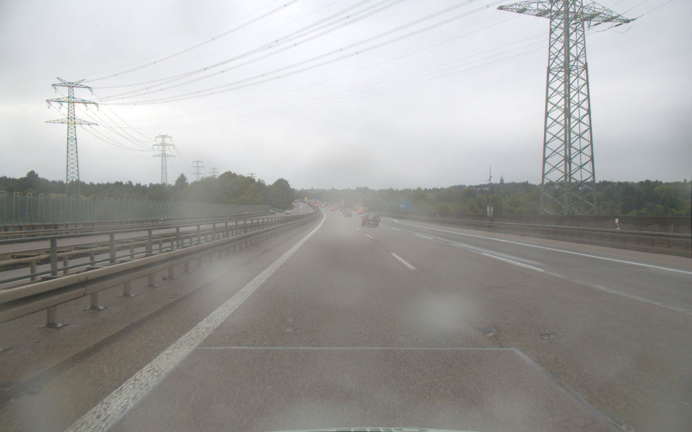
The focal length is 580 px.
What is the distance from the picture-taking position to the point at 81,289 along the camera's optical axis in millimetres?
7312

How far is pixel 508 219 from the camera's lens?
5266 centimetres

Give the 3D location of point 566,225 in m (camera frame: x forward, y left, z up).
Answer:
(39.52, -14.60, -0.81)

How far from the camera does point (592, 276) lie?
47.8 feet

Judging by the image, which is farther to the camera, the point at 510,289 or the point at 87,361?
the point at 510,289

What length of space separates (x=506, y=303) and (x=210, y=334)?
5209mm

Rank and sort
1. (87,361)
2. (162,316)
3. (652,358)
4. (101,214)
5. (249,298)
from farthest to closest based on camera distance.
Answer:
(101,214), (249,298), (162,316), (652,358), (87,361)

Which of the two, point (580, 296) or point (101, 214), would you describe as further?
point (101, 214)

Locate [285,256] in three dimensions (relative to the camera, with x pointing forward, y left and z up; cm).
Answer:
(2015, 227, -144)

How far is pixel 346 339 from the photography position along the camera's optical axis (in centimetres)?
720

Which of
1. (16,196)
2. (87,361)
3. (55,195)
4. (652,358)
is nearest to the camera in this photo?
(87,361)

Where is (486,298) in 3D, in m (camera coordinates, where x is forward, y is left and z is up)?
(10.68, -2.47, -1.50)

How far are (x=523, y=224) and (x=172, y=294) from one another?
126 ft

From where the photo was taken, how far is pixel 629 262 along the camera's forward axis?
1868 centimetres

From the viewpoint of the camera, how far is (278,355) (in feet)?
20.5

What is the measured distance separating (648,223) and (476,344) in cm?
2605

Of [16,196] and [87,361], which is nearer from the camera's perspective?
[87,361]

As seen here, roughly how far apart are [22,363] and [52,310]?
1.80 meters

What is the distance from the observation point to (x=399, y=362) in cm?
609

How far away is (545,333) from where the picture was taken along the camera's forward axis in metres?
7.63

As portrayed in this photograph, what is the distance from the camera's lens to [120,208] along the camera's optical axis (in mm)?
68232

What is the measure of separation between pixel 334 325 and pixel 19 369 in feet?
12.6

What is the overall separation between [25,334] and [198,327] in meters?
2.02
